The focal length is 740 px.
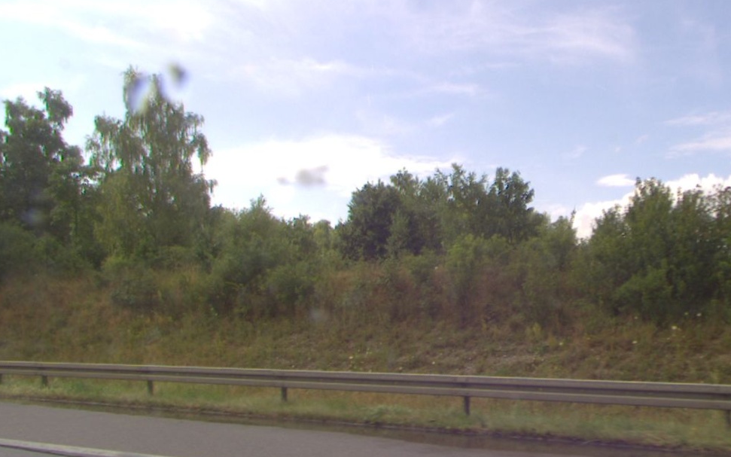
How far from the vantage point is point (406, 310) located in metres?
21.9

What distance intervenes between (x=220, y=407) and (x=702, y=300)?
10850 millimetres

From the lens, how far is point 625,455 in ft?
29.4

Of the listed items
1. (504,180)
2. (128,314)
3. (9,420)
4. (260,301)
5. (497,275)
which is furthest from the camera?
(504,180)

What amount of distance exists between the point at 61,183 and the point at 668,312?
37.7 m

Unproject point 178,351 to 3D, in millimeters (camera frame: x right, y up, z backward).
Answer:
(-6022, -3937, -25262)

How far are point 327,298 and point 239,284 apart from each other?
4.74 metres

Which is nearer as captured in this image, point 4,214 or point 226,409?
point 226,409

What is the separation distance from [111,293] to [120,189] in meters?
29.5

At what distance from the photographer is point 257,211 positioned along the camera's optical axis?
53.6 metres

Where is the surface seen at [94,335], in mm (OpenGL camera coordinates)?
(-9781, -3879, -28962)

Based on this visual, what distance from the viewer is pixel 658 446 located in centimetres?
839

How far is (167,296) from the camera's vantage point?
2940 centimetres

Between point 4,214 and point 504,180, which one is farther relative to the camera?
point 4,214

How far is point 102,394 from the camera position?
16.7m

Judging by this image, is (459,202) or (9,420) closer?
(9,420)

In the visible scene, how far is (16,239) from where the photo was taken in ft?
129

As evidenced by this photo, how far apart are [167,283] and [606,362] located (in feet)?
61.2

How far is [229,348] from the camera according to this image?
24013mm

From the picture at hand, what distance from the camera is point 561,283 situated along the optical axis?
19.0m

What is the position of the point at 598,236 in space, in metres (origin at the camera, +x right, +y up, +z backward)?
(6.50, -0.15, -20.12)

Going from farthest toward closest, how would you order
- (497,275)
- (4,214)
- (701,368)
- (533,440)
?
1. (4,214)
2. (497,275)
3. (701,368)
4. (533,440)

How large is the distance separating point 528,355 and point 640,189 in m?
5.76
